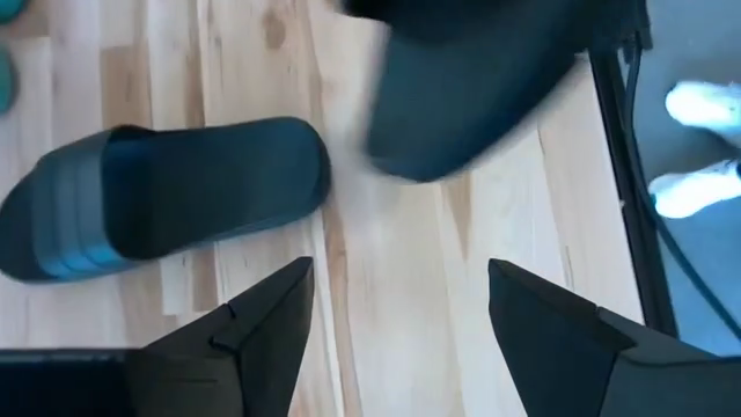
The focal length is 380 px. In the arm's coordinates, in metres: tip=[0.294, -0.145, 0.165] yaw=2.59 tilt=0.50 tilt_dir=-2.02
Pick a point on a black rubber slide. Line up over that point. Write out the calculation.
Black rubber slide: at (140, 192)
Spot straight below the gripper: (400, 271)
Error right in the picture ≈ -0.184 m
Error up in the picture ≈ 0.056 m
Picture right, in the arm's axes = (cos(yaw), sin(yaw)) = (cos(2.59), sin(2.59)) = (-0.852, 0.524)
Picture up, in the arm's axes = (-sin(yaw), cos(yaw)) = (-0.524, -0.852)
Move = error right * picture right + error up * picture up = -0.184 * (-0.852, 0.524) + 0.056 * (-0.524, -0.852) = (0.127, -0.144) m
New position = tip + move = (0.294, -0.145) + (0.127, -0.144) = (0.421, -0.289) m
Distance to move = sqrt(0.127^2 + (-0.144)^2) = 0.192 m
Lined up already (within 0.02 m)? 0.192 >= 0.02, so no
